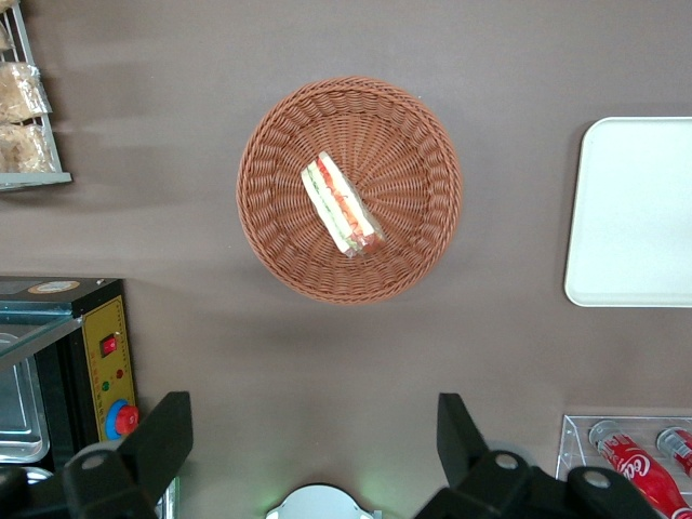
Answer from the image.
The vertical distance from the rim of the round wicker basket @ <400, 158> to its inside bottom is 4.5 cm.
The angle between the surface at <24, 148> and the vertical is 73°.
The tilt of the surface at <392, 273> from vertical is 37°.
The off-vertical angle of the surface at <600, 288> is 89°.
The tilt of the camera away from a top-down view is 13°.
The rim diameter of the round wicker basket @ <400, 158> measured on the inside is 27.6 cm.
